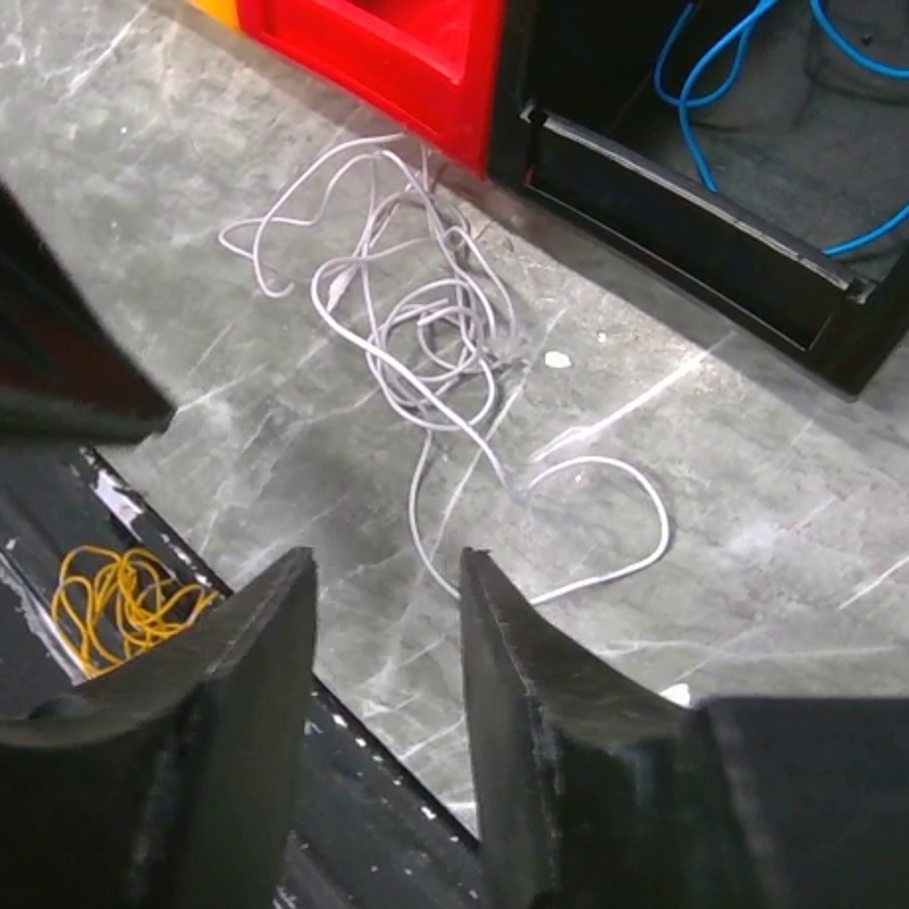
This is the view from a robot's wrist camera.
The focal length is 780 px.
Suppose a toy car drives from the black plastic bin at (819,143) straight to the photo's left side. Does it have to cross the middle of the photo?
yes
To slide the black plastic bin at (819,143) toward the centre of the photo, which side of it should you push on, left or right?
right
